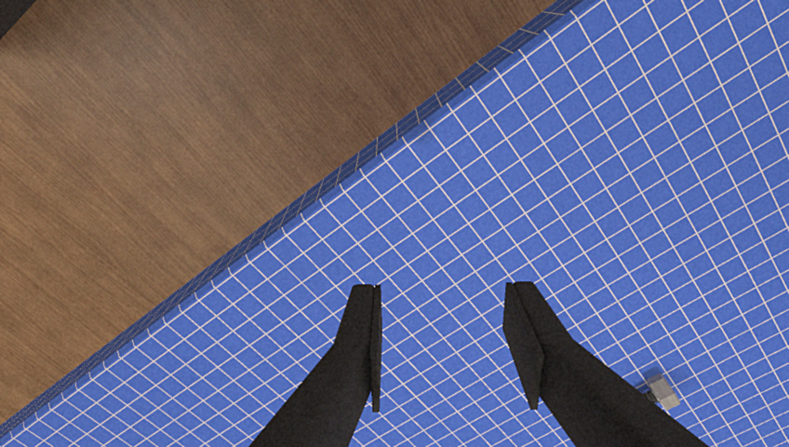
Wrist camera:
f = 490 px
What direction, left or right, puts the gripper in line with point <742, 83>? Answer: right
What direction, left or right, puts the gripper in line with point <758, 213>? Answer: right
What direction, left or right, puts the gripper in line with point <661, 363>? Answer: right
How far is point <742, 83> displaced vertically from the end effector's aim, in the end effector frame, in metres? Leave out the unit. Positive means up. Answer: +0.041
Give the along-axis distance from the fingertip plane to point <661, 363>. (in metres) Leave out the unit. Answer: 0.080
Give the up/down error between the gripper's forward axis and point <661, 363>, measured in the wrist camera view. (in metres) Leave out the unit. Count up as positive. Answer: -0.080
